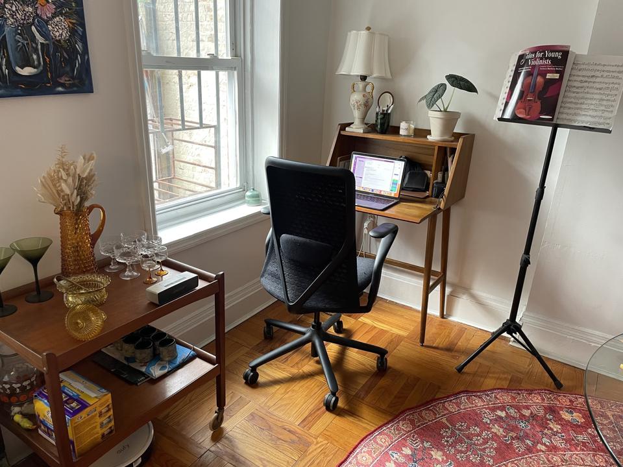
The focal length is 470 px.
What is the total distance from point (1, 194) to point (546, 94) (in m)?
2.05

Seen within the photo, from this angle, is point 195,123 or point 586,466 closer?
point 586,466

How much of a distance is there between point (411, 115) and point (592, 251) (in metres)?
1.17

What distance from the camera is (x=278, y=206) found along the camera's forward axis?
1913mm

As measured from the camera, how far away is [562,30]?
218 cm

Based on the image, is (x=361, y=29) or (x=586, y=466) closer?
(x=586, y=466)

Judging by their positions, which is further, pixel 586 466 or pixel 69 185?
pixel 586 466

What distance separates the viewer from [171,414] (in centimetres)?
194

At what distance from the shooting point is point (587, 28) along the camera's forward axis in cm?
212

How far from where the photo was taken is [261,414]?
1.97 meters

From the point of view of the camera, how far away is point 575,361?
242 centimetres

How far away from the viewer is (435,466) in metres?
1.75

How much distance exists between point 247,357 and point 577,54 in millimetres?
1992

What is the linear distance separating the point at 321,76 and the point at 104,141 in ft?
4.87

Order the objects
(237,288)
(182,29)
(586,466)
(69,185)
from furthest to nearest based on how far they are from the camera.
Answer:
1. (237,288)
2. (182,29)
3. (586,466)
4. (69,185)

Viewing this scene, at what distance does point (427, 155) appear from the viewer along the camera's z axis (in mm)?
2635

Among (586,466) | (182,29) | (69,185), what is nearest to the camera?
(69,185)

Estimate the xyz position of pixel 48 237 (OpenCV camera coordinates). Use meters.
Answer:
(-0.93, 0.01, 1.65)

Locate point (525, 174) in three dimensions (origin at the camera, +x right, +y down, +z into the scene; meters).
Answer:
(1.11, -0.30, 2.42)

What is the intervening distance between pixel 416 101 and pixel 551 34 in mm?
715

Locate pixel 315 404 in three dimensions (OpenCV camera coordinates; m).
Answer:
(0.02, 0.75, 2.05)

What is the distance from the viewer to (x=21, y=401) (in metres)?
1.50

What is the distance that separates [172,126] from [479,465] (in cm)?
195
